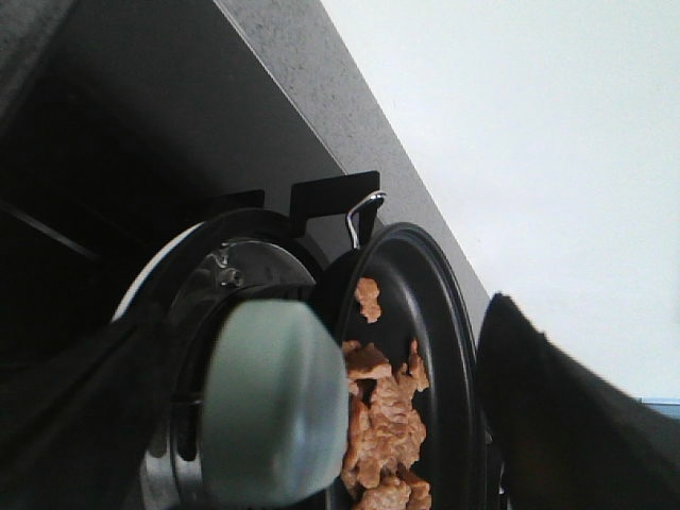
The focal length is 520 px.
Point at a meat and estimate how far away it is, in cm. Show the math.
Position in the image: (367, 291)
Edge pixels: (366, 277), (369, 322)
Size in pixels = sqrt((369 - 366)^2 + (322 - 277)^2) = 45 px
Actual size: about 2.0 cm
Depth = focal length * actual size / size in pixels = 520 * 2.0 / 45 = 23.1 cm
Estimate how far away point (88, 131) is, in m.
0.19
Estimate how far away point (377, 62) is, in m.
0.40
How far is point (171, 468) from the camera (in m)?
0.18
